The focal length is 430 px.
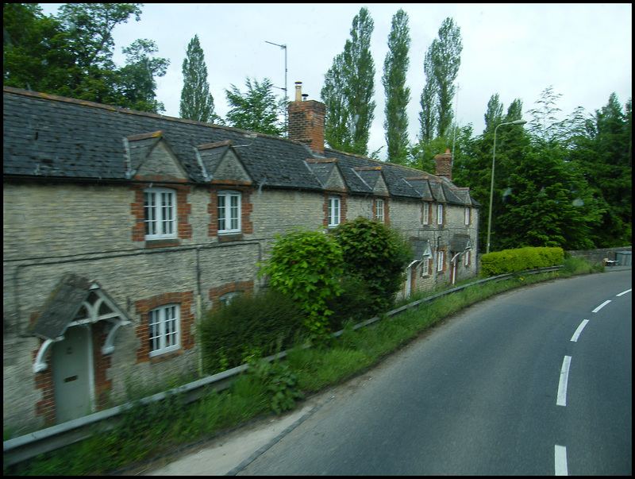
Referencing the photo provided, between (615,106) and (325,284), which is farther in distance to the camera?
(615,106)

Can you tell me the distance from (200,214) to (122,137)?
8.91 feet

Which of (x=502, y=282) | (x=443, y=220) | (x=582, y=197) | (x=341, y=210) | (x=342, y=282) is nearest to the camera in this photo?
(x=342, y=282)

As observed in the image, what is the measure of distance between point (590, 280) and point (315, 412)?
1006 inches

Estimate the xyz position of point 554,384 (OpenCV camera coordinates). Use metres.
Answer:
(5.05, 3.08, 9.16)

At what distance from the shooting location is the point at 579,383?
9219mm

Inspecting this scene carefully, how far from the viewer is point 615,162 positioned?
131 ft

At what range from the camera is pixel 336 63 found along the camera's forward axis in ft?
139

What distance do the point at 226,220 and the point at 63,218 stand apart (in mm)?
4495

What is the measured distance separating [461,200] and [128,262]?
82.1ft

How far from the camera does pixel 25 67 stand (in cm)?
2272

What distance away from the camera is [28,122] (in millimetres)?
9336

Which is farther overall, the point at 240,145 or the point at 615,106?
the point at 615,106

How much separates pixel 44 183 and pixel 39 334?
2.96m

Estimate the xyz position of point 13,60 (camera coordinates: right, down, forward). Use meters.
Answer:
(-15.72, -9.22, 22.20)

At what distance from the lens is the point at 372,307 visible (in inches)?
527

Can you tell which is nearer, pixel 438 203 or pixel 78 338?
pixel 78 338

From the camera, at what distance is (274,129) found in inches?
1273

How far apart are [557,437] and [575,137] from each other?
145 feet

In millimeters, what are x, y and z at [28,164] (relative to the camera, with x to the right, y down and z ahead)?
(-5679, -1469, 8461)

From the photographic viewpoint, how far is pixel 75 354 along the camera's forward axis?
9.34 meters

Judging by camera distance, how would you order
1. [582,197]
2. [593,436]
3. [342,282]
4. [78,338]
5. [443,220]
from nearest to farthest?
[593,436] < [78,338] < [342,282] < [443,220] < [582,197]

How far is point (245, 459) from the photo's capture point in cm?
601
